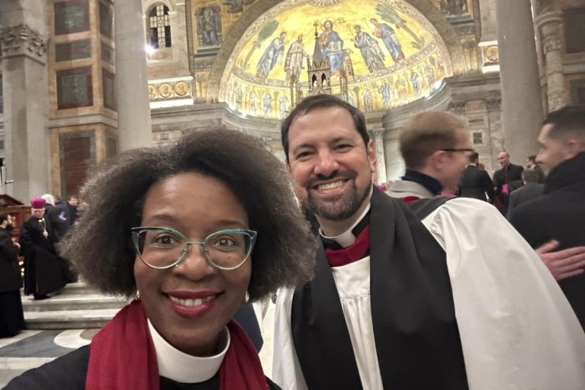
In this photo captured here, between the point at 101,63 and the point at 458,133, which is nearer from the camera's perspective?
the point at 458,133

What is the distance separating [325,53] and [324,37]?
2.55ft

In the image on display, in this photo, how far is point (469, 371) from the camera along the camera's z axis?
1370 millimetres

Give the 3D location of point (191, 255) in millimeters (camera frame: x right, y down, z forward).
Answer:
(-244, 146, 1087)

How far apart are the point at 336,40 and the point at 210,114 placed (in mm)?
7777

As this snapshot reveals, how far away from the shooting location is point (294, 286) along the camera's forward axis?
4.73ft

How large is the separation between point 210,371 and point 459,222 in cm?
96

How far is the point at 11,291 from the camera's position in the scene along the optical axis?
5.83 metres

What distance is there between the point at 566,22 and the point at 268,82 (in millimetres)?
14629

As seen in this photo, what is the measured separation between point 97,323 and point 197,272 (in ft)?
19.0

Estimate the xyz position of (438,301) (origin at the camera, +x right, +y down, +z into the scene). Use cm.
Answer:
(48, 34, 146)

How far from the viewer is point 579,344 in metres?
1.41

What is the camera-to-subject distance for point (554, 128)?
2.16 meters

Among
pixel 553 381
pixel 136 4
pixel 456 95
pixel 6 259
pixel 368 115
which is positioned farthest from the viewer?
pixel 368 115

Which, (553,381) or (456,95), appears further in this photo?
(456,95)

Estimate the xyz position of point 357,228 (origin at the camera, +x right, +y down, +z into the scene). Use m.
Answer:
(0.25, 0.13, 1.70)

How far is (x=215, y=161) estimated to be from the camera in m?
1.20

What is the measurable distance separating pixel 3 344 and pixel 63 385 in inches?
220

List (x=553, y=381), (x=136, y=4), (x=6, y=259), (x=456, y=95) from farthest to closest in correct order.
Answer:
(x=456, y=95), (x=136, y=4), (x=6, y=259), (x=553, y=381)

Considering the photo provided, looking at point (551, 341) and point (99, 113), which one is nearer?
point (551, 341)

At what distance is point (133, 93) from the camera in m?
10.1

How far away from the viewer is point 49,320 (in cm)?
620

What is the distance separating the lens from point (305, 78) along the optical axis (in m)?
23.1
